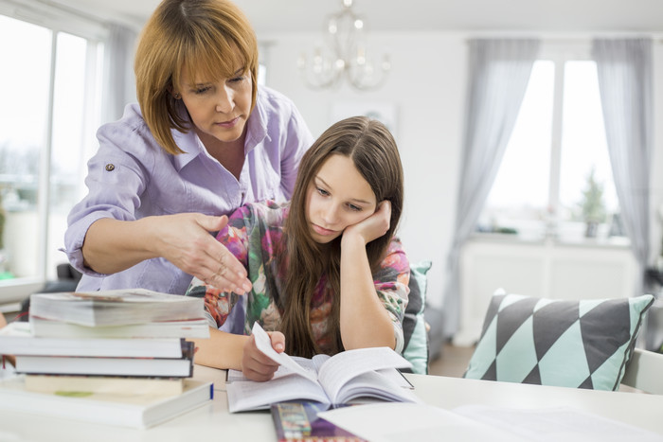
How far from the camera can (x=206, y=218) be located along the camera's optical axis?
0.98m

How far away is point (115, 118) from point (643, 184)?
4802 millimetres

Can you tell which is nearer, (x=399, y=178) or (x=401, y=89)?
(x=399, y=178)

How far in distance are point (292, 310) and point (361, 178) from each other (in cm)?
35

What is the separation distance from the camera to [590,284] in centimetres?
576

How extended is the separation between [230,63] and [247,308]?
1.86ft

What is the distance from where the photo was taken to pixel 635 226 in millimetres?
5621

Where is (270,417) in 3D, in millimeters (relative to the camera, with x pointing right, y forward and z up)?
(-88, 909, -285)

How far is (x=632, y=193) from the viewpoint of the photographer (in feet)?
18.4

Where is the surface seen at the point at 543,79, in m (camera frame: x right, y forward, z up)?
(2.01, 5.96, 1.35)

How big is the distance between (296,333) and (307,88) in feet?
17.2

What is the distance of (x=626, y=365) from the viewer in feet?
5.08

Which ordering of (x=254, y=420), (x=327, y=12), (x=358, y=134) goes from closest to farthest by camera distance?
(x=254, y=420) → (x=358, y=134) → (x=327, y=12)

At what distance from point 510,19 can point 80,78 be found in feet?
12.8

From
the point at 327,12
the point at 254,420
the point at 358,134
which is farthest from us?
the point at 327,12

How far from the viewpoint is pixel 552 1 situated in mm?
4973

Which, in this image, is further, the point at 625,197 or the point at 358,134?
the point at 625,197

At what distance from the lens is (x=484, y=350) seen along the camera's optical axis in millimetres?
1738

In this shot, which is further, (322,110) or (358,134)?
(322,110)

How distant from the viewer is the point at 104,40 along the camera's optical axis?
230 inches

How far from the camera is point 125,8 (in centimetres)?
563

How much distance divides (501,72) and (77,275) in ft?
13.7

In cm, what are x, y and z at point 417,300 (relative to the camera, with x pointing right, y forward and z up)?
(25, 180, -23)
